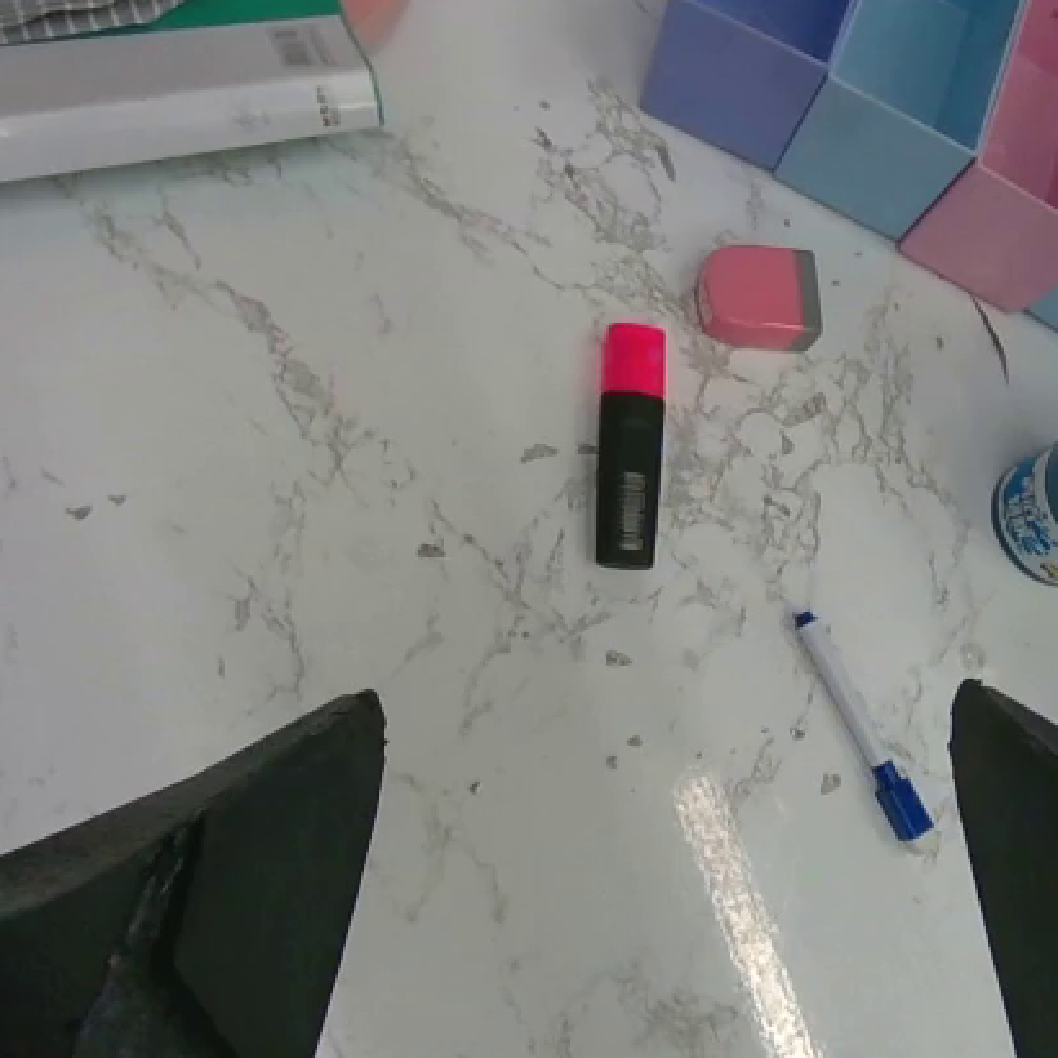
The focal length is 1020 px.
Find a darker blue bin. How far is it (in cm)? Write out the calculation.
Location: (747, 37)
Endpoints: (666, 13), (824, 69)
Span in pixels = sqrt((824 - 666)**2 + (69 - 13)**2) = 168 px
Actual span ~ 7.0 cm
Depth = focal length * actual span / span in pixels = 1020 * 7.0 / 168 = 42.5 cm
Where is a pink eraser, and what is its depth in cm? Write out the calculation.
Location: (757, 290)
Endpoints: (698, 298), (819, 298)
Span in pixels = 819 - 698 = 121 px
Actual span ~ 5.6 cm
Depth = focal length * actual span / span in pixels = 1020 * 5.6 / 121 = 47.2 cm
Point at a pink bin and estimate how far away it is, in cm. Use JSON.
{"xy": [1033, 212], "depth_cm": 44.5}
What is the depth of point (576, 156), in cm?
46.3
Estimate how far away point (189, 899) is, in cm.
9.1
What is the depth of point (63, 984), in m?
0.07
